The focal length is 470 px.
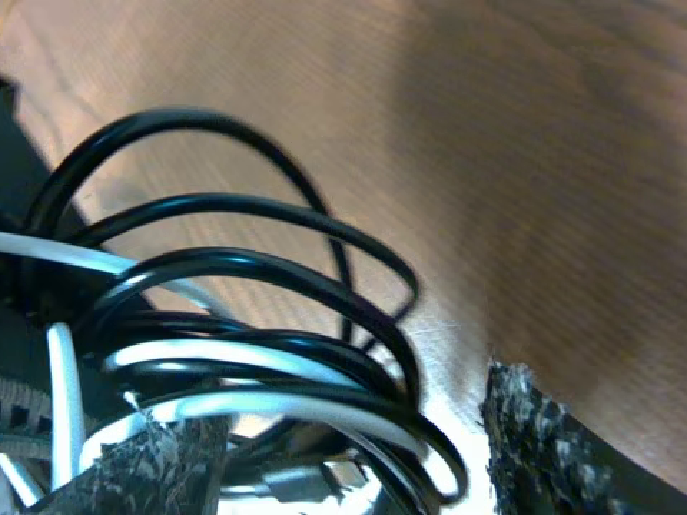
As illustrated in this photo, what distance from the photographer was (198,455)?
79 mm

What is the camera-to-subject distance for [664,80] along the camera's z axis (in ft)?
0.534

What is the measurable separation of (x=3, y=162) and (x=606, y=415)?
0.180 m

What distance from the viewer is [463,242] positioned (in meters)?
0.192

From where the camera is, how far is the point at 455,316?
187 mm

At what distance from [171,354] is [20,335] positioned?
2.4cm

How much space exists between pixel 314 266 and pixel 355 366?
0.475 feet

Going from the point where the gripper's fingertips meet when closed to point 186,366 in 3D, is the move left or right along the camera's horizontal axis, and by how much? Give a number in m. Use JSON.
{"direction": "left", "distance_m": 0.029}

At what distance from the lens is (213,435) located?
0.088 m

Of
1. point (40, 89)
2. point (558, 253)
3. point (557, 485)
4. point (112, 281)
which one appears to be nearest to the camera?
point (557, 485)

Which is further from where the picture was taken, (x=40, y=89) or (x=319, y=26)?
(x=40, y=89)

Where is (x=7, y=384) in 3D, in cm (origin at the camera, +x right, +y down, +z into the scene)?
(-5.2, 2.0, 7.2)

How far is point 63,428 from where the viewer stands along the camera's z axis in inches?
2.80

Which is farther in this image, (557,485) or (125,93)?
(125,93)

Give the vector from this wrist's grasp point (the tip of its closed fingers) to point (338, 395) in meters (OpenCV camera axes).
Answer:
(0.000, -0.009, -0.009)

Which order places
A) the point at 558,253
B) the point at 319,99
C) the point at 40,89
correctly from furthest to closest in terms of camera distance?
the point at 40,89
the point at 319,99
the point at 558,253

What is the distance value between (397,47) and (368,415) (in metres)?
0.202

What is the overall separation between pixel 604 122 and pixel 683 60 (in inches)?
1.21

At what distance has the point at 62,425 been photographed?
71mm

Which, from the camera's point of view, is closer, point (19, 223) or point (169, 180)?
point (19, 223)

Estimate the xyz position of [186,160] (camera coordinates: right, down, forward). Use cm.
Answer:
(-10.8, -6.7, 31.9)

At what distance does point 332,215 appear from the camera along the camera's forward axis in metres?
0.234

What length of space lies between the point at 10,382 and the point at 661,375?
170 millimetres

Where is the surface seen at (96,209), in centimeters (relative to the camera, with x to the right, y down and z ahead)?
(-20.2, -3.9, 37.9)

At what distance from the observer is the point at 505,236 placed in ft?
0.600

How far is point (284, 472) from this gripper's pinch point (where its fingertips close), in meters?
0.023

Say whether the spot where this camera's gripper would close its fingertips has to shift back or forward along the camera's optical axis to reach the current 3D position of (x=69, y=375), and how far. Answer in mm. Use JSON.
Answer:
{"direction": "back", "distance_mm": 21}
